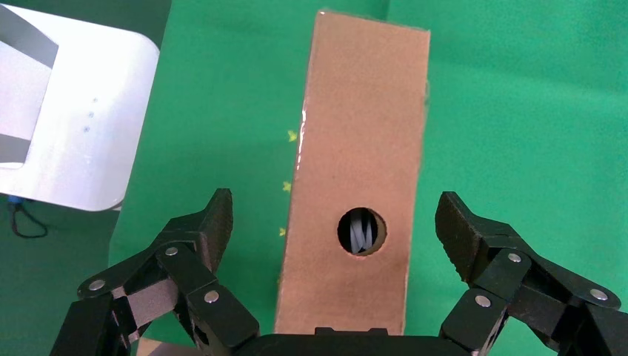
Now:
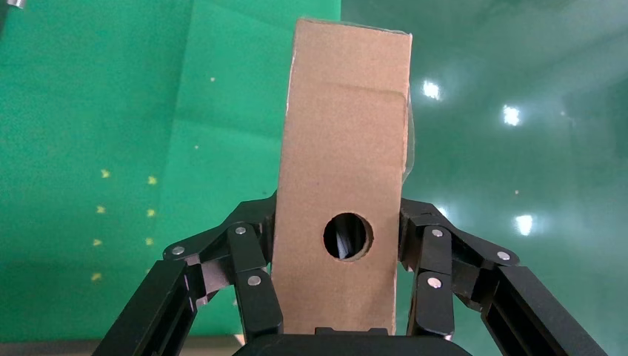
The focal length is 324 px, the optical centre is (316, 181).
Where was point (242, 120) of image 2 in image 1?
[469, 52]
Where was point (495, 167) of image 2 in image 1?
out of view
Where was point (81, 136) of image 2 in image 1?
[253, 86]
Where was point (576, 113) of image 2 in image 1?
out of view
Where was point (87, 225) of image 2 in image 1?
[259, 205]
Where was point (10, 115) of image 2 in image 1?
[180, 62]
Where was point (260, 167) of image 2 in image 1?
[498, 128]
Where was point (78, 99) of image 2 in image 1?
[248, 35]
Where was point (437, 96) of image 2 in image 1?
out of view
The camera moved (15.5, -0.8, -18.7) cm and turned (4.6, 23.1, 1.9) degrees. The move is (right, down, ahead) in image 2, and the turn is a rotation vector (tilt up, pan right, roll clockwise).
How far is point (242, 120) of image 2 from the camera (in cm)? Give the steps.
Match in image 1: (469, 52)
Lens distortion: small
Without the rotation = (469, 52) rotated by (-4.6, -23.1, -1.9) degrees = (323, 89)
Parallax in x = 323 - 242 = 81 px
Pixels from centre = 323 - 316 = 7 px
Depth = (focal length × move right - pixels from centre × move ahead) / parallax = (324 × 15.5 - 7 × (-18.7)) / 81 = (5022 - (-130.9)) / 81 = 5152.9 / 81 = 63.6 cm
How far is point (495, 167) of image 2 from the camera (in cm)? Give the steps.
Match in image 1: out of view, so can't triangulate
Estimated depth ≈ 84.3 cm
